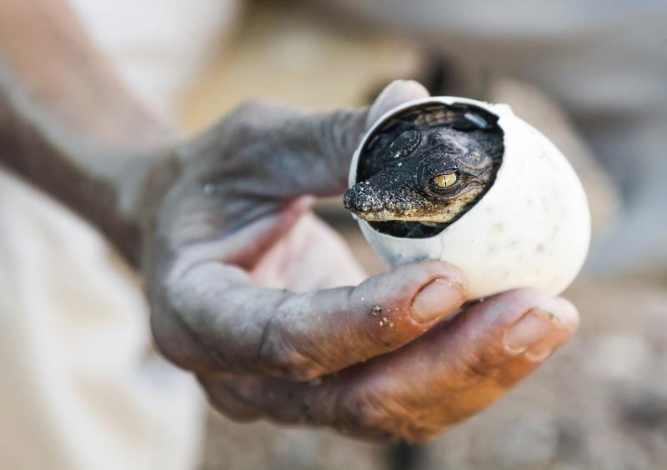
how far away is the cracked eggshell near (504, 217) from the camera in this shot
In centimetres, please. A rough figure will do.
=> 30
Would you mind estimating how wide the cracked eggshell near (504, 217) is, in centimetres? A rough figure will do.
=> 4
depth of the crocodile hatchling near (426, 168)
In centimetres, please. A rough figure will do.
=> 31
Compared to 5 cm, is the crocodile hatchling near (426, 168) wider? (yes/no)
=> no
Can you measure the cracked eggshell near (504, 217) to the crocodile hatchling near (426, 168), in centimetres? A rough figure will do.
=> 2
